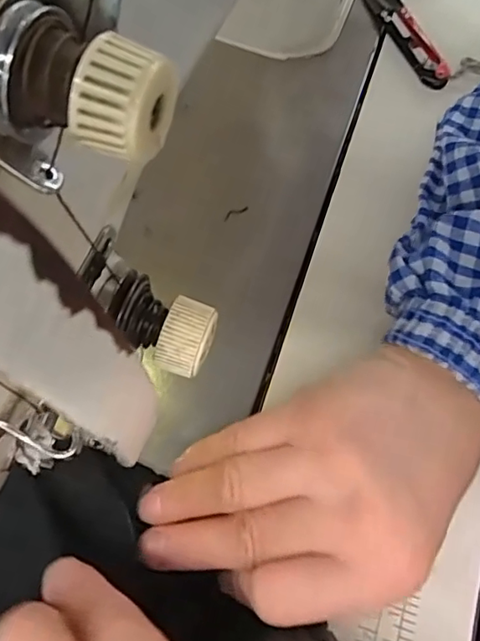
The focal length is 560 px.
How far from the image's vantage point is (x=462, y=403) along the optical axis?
0.221 metres

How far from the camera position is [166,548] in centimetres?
23.7

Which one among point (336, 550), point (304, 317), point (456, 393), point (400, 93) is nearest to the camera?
point (336, 550)

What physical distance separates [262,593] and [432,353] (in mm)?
106

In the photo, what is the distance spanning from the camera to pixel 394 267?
0.248 metres

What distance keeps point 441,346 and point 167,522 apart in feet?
0.432

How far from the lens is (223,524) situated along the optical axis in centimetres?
22.2

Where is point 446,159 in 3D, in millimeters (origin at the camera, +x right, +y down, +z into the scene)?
(102, -79, 268)

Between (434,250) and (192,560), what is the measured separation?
16.0cm

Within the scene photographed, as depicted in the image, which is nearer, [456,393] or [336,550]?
[336,550]

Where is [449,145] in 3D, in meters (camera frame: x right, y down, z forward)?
(0.103, -0.086, 0.267)

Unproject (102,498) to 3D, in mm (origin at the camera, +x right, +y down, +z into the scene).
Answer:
(-56, 72, 240)

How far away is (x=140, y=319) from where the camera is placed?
5.91 inches

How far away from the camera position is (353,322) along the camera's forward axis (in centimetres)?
28.7

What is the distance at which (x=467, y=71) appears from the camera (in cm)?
34.6

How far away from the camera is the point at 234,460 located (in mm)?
220

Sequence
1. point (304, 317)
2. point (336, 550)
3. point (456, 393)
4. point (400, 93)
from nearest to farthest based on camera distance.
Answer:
point (336, 550) < point (456, 393) < point (304, 317) < point (400, 93)

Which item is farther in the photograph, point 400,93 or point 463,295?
point 400,93

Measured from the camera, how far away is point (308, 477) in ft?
0.666

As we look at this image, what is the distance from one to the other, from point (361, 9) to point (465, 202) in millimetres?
191

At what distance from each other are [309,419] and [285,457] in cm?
1.7

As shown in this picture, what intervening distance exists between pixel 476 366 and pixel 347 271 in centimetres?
9.8
